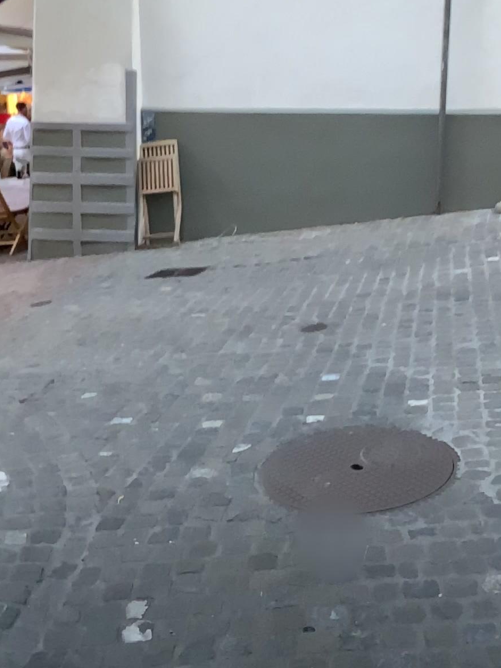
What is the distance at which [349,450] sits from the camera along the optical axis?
3388mm

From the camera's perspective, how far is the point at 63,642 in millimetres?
2422

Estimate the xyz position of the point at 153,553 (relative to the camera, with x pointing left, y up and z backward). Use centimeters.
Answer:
(29, -65, -281)

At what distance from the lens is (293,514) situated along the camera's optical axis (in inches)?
116

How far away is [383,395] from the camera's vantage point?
3.89 m

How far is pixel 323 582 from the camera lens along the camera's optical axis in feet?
8.35

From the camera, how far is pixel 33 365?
4.91m

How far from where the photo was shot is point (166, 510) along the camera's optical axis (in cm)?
308

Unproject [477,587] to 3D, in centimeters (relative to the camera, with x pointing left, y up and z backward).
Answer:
(-60, -66, -243)

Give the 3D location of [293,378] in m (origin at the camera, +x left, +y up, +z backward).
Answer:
(-0.20, -0.20, -4.25)

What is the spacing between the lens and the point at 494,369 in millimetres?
3976

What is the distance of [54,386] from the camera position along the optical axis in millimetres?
4496
